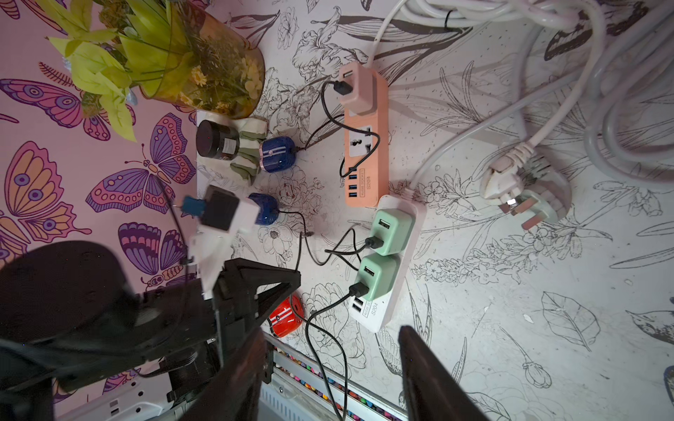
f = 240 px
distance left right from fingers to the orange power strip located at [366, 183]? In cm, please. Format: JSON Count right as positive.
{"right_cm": 4.2}
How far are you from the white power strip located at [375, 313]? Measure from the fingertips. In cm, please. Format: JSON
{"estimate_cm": 21.6}
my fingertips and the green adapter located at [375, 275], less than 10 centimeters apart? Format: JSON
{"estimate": false}
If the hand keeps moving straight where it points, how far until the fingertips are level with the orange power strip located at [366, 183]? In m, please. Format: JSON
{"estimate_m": 0.216}
